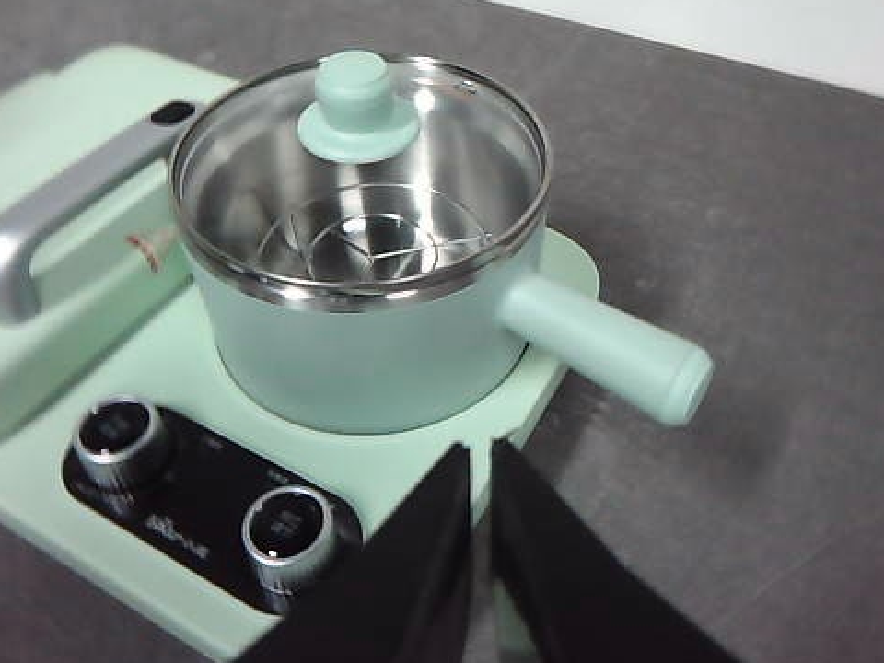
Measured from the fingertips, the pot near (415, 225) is 26.9 cm away.
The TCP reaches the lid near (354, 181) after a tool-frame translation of 5.5 cm left, 2.5 cm down and 25.4 cm forward.
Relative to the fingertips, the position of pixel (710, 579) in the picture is lower.
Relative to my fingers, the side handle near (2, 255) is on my left.
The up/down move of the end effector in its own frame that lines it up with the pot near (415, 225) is 4.9 cm down.
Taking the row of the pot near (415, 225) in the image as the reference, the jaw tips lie below it.
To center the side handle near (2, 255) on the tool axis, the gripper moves 19.0 cm left and 4.3 cm down.
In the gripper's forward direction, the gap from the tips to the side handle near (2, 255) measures 21.0 cm.
